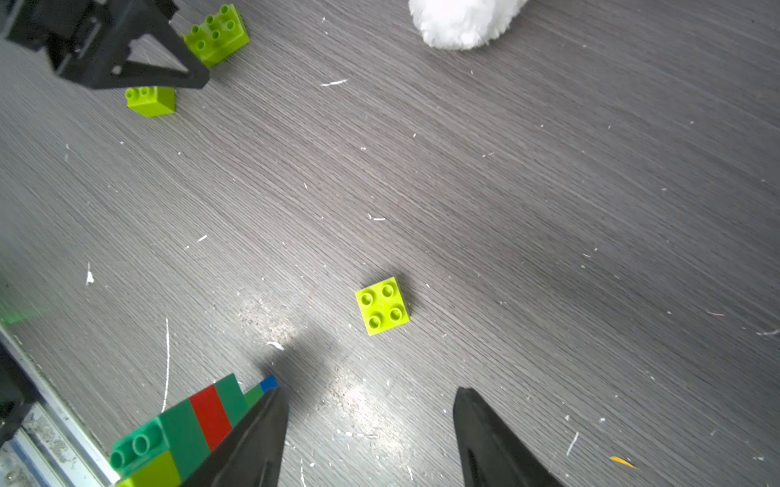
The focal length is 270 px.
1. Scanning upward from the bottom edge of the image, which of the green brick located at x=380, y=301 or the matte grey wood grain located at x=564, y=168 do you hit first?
the green brick
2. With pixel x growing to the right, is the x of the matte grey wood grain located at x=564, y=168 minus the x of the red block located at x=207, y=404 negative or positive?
positive
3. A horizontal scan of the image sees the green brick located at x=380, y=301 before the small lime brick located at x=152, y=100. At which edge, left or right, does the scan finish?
left
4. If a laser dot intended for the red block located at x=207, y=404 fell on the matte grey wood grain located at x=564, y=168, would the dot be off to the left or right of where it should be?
right
